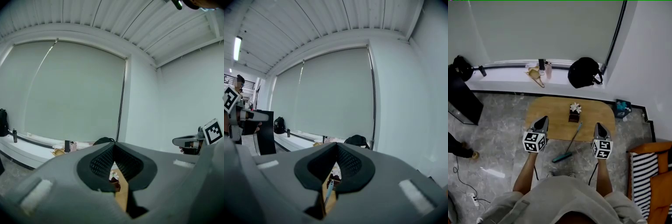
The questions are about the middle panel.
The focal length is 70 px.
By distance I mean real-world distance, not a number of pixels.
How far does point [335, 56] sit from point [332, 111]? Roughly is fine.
1260 mm

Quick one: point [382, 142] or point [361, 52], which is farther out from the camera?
point [361, 52]

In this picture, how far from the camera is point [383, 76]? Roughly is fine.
749 mm

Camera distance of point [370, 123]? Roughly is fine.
1015 mm

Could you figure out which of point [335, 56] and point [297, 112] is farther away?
point [297, 112]

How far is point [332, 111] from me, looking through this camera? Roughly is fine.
1215 mm

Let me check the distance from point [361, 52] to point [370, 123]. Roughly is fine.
1443 mm

